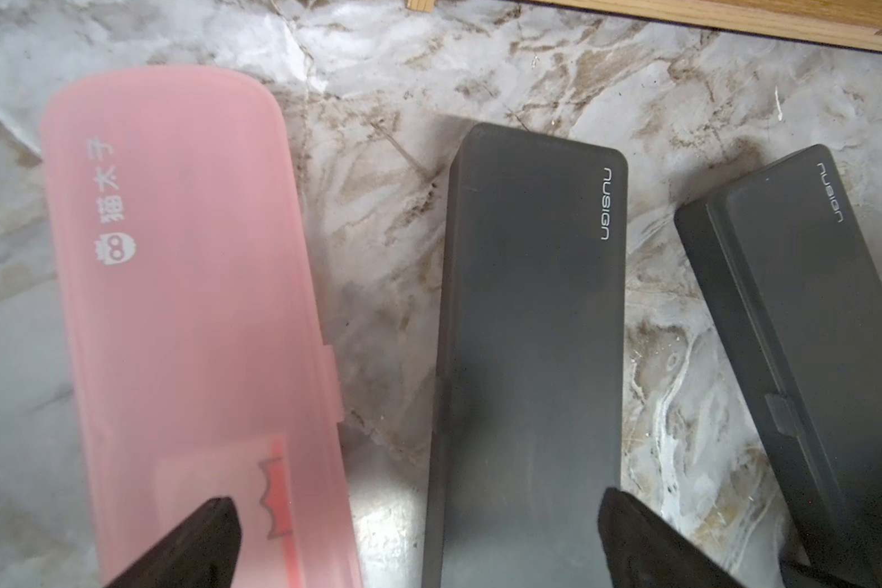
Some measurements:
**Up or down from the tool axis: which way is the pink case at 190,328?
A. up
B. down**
A

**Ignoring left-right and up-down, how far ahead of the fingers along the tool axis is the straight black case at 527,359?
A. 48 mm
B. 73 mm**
A

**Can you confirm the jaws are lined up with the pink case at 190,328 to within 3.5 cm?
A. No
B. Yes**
A

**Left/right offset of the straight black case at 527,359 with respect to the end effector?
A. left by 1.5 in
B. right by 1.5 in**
B

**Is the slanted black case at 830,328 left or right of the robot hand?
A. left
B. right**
B

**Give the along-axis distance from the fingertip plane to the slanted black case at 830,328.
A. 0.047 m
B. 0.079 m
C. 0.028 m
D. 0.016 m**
B

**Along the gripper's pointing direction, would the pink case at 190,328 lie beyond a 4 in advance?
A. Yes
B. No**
B

